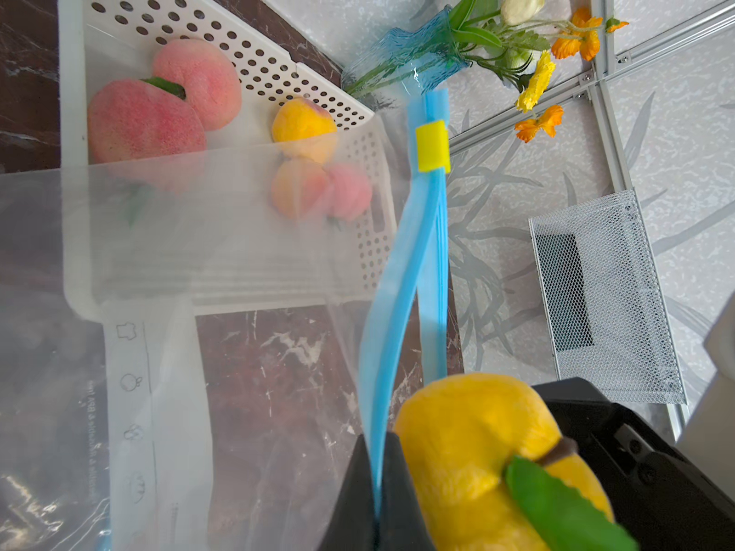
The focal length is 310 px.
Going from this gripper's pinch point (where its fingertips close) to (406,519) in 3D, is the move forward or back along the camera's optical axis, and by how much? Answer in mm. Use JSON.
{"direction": "back", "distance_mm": 32}

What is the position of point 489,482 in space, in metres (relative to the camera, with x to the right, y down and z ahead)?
(0.036, 0.057, 0.089)

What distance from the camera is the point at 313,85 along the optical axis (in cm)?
37.6

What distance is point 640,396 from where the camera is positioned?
558 mm

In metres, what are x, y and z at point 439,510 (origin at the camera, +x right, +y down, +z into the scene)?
(0.021, 0.064, 0.089)

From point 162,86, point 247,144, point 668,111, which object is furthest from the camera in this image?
point 668,111

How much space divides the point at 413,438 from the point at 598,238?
70.0 centimetres

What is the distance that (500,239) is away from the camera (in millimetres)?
783

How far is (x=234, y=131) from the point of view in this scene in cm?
35.6

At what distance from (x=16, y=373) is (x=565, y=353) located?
2.433ft

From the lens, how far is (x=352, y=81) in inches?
20.81

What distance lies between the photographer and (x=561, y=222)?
2.048ft

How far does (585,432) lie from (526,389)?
8.6cm

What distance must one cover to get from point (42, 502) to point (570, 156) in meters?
0.926

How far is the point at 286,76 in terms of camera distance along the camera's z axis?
35.7cm

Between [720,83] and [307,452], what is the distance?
0.920 meters

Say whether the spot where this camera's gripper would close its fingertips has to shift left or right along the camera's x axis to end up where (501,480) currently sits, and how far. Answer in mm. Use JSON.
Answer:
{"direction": "right", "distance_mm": 36}

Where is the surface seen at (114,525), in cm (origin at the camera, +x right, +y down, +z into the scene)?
(-18.2, 16.9, 23.1)

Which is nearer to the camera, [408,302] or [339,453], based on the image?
[408,302]

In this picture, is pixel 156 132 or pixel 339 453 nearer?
pixel 156 132

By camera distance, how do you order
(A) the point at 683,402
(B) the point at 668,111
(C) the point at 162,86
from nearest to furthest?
(C) the point at 162,86 < (A) the point at 683,402 < (B) the point at 668,111

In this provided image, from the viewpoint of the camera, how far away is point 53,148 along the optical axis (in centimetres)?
24.1

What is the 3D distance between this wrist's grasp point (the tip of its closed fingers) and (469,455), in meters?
0.028

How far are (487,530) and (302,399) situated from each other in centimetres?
31.7

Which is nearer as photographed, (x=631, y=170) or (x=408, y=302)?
(x=408, y=302)

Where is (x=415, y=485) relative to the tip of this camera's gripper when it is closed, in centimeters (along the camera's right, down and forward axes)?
(1.1, 1.0, -0.1)

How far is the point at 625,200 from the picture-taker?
0.584 metres
